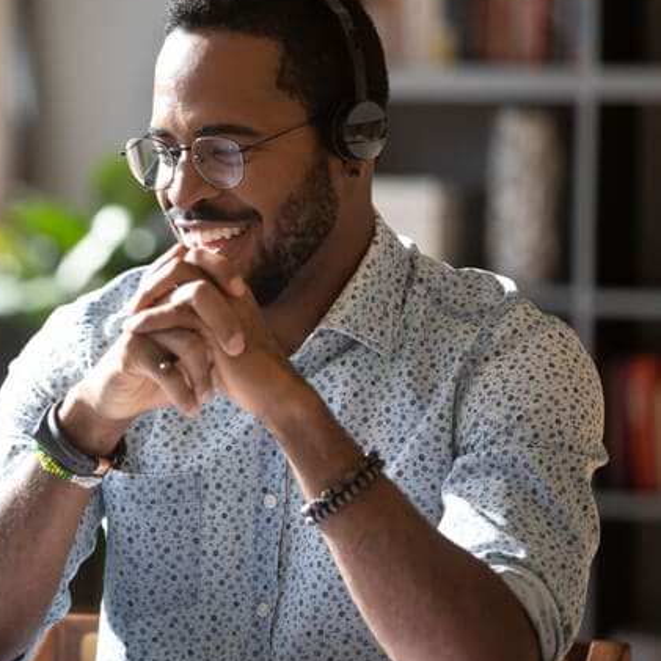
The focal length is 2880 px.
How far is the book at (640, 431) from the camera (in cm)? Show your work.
Edge pixels: (643, 353), (643, 491)
Real size ~ 27.2 cm
Apparent size = 491 - 353 = 138 px
Depth = focal length * real size / apparent size = 2880 * 27.2 / 138 = 567.7 cm
